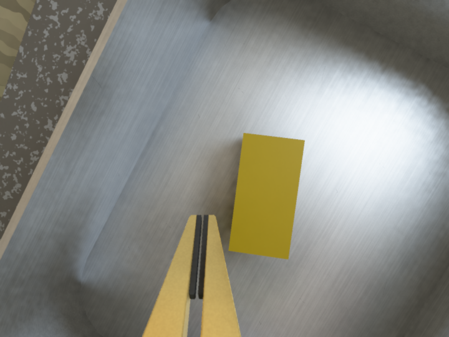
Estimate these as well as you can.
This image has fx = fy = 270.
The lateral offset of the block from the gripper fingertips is 32 mm to the right.
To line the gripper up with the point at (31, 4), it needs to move 222 mm to the left.
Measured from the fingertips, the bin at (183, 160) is 66 mm away.
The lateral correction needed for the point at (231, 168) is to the right.
